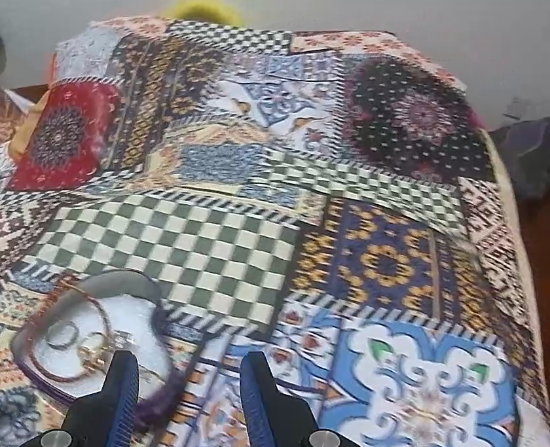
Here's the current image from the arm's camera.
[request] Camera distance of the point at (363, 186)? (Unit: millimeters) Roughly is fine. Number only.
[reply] 523
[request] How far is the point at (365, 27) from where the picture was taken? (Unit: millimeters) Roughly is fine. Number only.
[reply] 1305
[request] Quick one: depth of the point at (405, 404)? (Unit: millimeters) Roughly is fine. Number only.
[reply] 221
